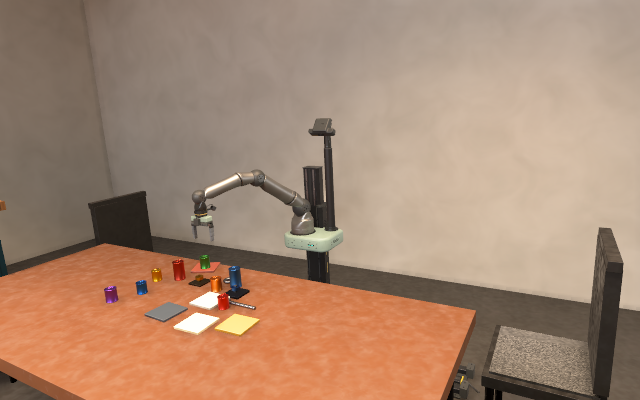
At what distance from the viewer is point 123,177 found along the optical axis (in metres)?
5.750

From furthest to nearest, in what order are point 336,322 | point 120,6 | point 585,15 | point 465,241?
point 120,6
point 465,241
point 585,15
point 336,322

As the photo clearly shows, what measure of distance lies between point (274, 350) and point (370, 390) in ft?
1.288

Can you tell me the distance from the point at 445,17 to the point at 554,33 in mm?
801

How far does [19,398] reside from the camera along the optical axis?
2502 millimetres

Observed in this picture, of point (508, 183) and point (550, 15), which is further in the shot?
point (508, 183)

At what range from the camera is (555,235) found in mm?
3312

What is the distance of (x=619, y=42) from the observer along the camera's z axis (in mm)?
2869

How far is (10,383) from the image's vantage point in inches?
104.31

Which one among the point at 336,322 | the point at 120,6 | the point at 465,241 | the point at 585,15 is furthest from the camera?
the point at 120,6

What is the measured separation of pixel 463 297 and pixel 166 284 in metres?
2.418

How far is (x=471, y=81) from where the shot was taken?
132.74 inches

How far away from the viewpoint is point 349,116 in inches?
155.37

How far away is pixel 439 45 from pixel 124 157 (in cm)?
426.4

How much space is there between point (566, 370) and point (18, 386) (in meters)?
3.039

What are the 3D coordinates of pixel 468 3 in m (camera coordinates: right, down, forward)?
(1.144, -1.514, 3.264)

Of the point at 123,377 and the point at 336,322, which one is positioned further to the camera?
the point at 336,322

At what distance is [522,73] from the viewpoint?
3.187 metres

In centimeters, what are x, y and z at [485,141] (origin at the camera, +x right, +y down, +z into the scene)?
(133.4, -47.2, 341.5)

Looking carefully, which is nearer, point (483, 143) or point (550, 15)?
point (550, 15)

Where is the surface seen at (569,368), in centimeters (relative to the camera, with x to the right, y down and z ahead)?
(103.5, 69.9, 175.7)

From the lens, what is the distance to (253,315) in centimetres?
176.7

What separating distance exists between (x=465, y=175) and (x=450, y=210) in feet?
1.092
